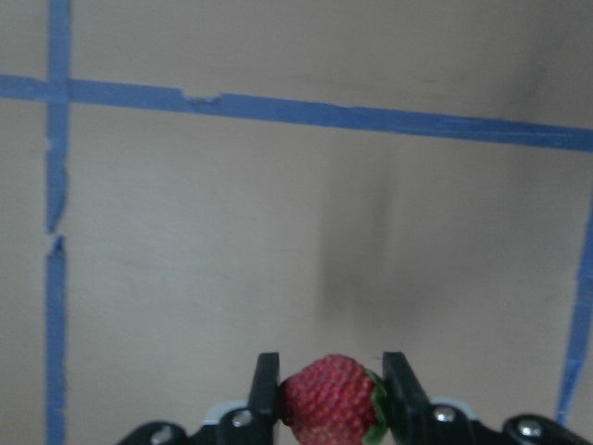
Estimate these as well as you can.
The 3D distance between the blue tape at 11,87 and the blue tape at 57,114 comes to 0.02 meters.
